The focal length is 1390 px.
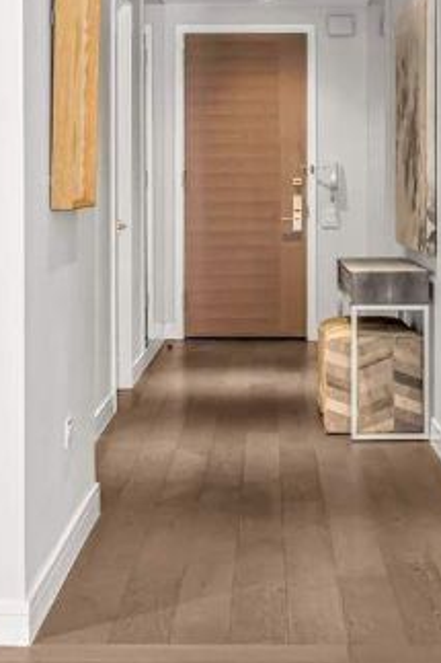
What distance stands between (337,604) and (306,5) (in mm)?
6417

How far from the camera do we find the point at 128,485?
5.25 meters

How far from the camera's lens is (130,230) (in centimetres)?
784

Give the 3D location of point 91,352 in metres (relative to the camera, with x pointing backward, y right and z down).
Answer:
(-4.81, -0.44, 0.07)

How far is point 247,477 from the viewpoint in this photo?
5.42 metres

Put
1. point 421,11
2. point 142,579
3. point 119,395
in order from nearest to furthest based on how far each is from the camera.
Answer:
point 142,579
point 421,11
point 119,395

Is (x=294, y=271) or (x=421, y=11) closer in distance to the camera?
(x=421, y=11)

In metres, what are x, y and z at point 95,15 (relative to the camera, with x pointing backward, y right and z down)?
(-4.00, -0.37, -0.92)

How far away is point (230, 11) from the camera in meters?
9.70

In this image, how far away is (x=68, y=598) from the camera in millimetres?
3906

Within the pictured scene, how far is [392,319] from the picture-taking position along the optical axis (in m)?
6.72

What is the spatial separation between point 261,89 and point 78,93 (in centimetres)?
615

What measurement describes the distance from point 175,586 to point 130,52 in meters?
4.36

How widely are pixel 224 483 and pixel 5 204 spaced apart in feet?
7.11

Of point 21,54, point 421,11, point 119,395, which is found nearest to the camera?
point 21,54

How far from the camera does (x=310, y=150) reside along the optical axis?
9801 millimetres

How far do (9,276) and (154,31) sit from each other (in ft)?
21.0

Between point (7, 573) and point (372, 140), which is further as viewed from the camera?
point (372, 140)

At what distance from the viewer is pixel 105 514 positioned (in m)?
4.82

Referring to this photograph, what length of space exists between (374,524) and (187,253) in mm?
5334

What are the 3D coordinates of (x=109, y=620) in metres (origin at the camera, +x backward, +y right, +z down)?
(-3.72, -0.28, 0.74)

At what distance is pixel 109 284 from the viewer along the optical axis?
6.44 m

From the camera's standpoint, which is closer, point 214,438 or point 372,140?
point 214,438
